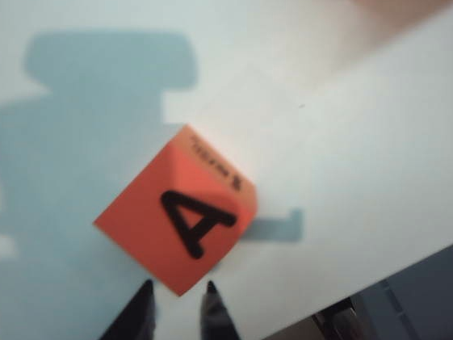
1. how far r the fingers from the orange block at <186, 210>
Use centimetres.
The orange block at <186, 210> is 6.1 centimetres away.
